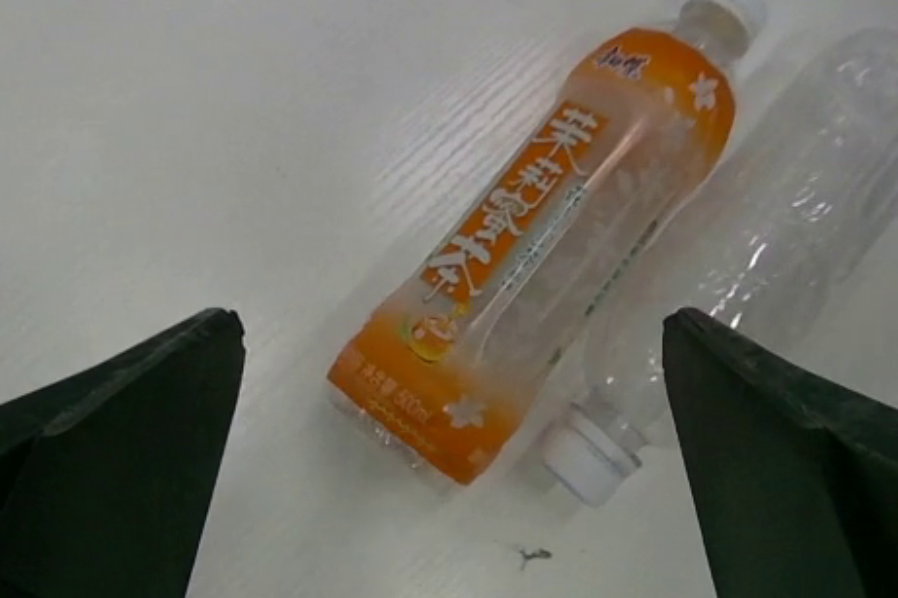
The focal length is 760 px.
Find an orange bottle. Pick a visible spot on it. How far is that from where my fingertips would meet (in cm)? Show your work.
Where the fingertips would meet: at (452, 322), depth ≈ 14.9 cm
Orange bottle: at (449, 363), depth ≈ 23.6 cm
Ahead = object depth − fingertip depth = 23.6 − 14.9 = 8.7 cm
Right of the fingertips ≈ -0.5 cm
Down from the fingertips ≈ 2.2 cm
Total distance = √(ahead² + right² + down²) = √(8.7² + (-0.5)² + 2.2²) = 9.0 cm
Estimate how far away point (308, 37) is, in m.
0.311
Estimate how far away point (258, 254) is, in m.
0.294
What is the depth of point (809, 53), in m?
0.341
